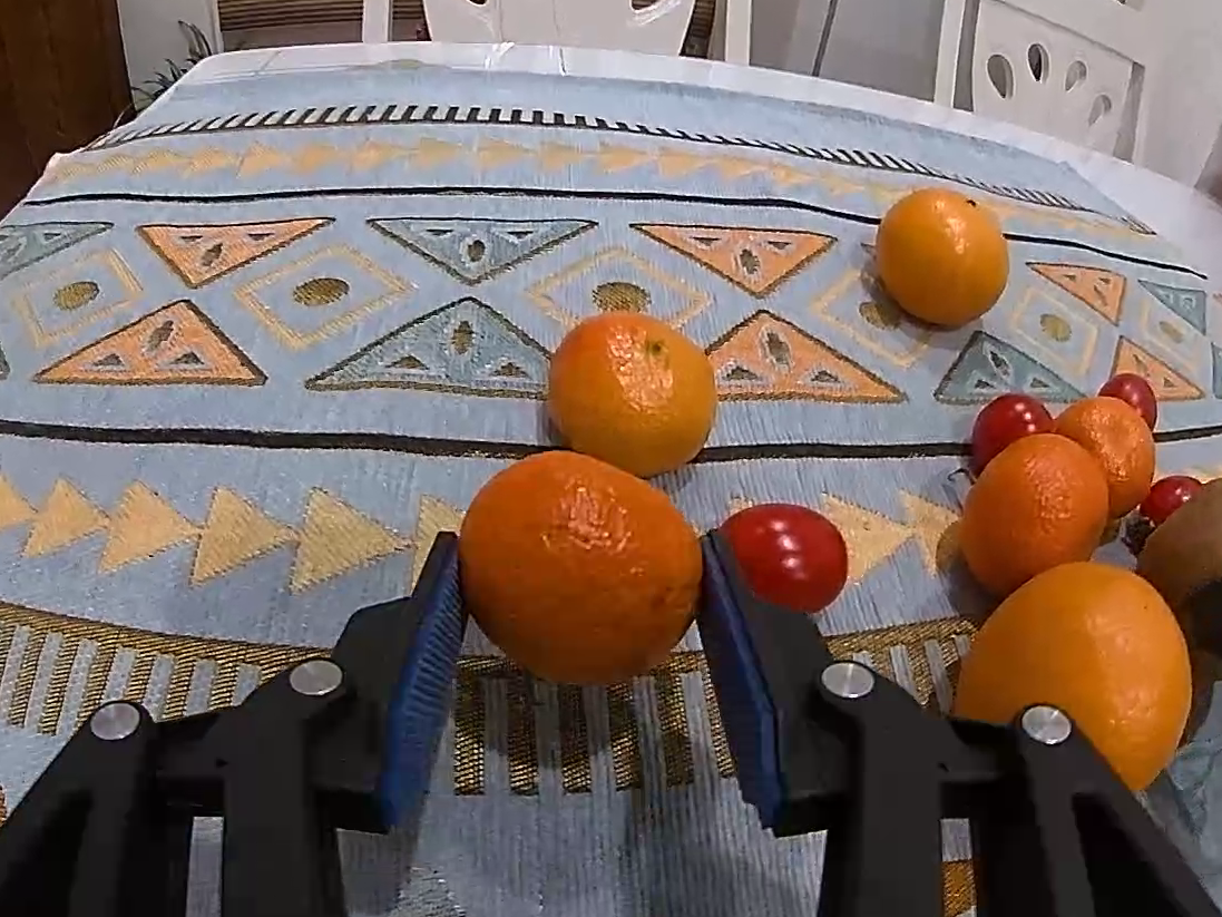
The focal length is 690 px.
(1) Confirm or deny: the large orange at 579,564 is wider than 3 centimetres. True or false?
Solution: true
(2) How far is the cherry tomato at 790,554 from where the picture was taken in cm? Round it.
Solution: 14 centimetres
